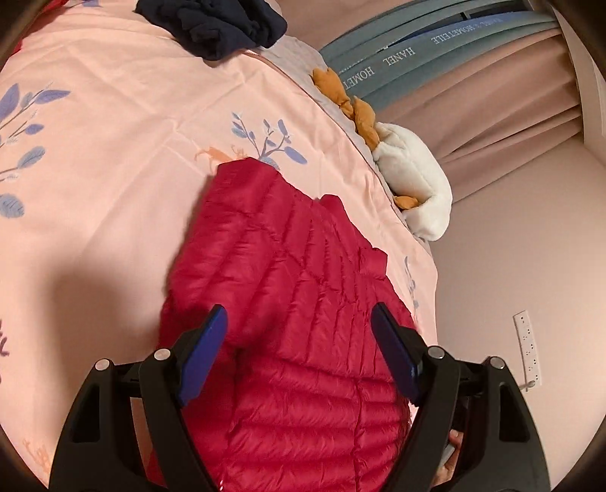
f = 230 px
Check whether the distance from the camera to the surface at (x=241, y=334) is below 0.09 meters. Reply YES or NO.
NO.
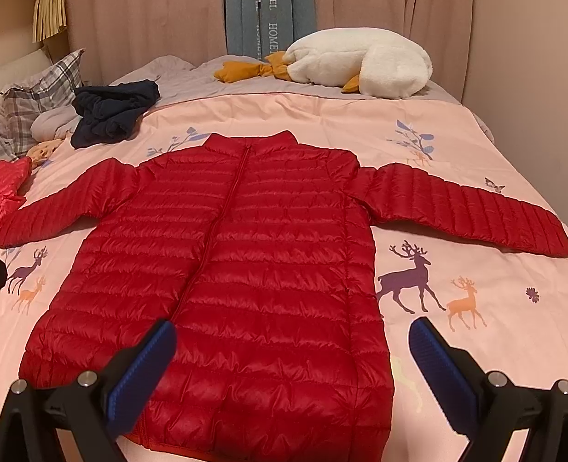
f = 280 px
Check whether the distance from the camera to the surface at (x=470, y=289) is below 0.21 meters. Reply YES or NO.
NO.
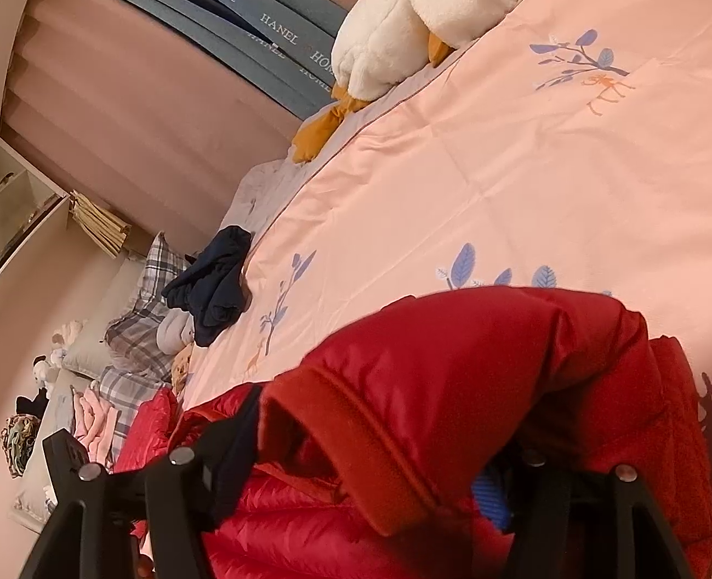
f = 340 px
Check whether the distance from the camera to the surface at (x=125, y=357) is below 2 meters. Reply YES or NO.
YES.
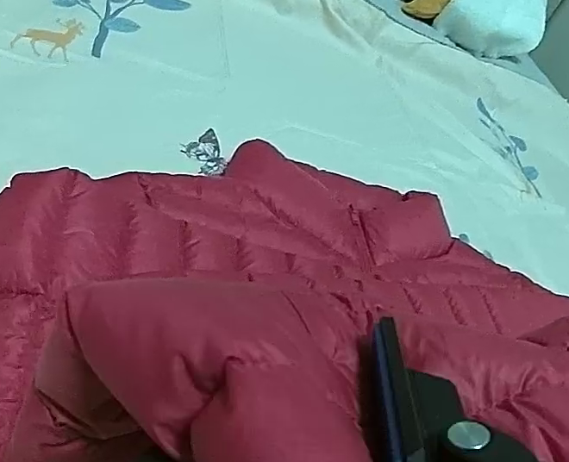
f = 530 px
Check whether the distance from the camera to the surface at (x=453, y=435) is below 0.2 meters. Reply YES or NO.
YES.
